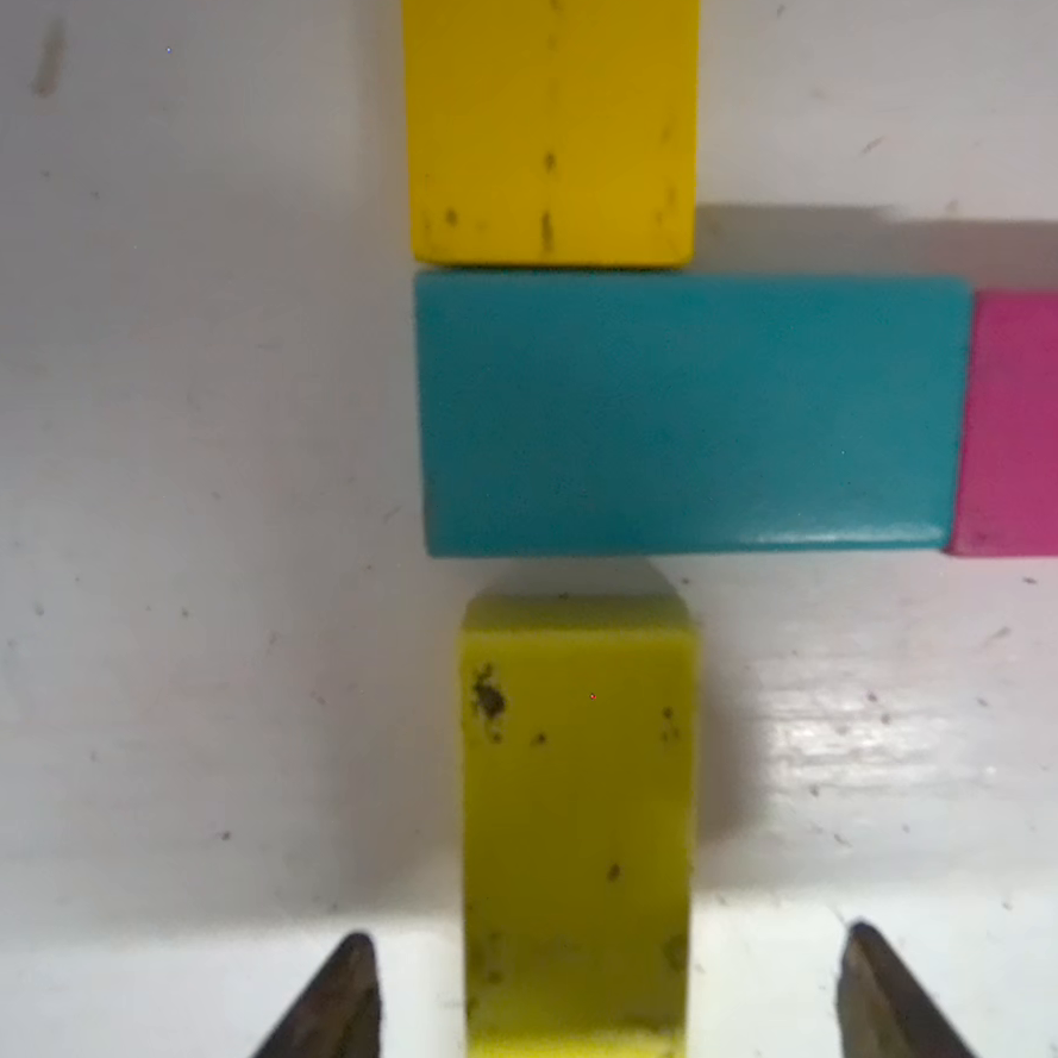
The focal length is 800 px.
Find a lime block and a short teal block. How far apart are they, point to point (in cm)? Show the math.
Lime block: at (575, 774), depth: about 9.4 cm
Short teal block: at (688, 415), depth: about 8.6 cm
Offset in the image plane: about 4.0 cm
Depth offset = 9.4 - 8.6 = 0.8 cm
Distance = sqrt(offset in the image plane^2 + depth offset^2) = sqrt(4.0^2 + 0.8^2) = 4.1 cm
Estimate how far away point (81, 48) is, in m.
0.087
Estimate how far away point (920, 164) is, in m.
0.095
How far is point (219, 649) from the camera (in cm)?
10.3
